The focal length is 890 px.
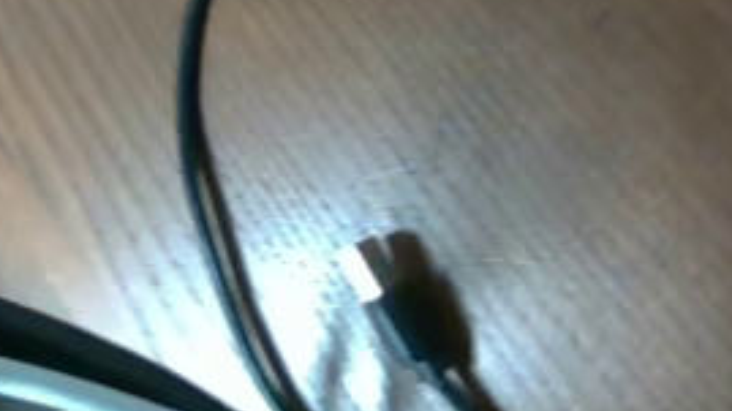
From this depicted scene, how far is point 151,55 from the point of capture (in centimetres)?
23.9

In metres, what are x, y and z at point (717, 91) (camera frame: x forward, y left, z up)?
(0.184, -0.068, 0.022)

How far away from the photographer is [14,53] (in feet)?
0.85

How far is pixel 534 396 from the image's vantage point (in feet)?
0.65

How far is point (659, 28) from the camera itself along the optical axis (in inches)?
7.41

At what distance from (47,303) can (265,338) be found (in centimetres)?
7.5

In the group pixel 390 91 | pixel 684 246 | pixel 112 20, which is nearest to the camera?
pixel 684 246

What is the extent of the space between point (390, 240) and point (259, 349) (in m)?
0.05

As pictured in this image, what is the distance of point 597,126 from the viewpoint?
0.19 m

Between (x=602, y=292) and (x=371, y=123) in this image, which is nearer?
(x=602, y=292)

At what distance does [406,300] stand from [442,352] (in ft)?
0.05

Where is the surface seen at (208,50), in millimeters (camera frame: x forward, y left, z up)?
(231, 42, 40)

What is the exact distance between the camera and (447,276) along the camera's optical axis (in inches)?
8.07

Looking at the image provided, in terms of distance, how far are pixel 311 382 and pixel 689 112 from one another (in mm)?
104

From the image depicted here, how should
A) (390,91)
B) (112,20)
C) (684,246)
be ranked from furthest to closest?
(112,20) → (390,91) → (684,246)

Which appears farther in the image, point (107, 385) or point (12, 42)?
point (12, 42)

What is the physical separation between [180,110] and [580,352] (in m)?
0.12

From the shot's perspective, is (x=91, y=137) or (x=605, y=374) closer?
(x=605, y=374)

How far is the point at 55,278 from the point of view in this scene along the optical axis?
0.828ft

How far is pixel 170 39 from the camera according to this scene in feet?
0.78

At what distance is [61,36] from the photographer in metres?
0.25

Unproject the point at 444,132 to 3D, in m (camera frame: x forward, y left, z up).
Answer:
(0.206, -0.017, 0.016)
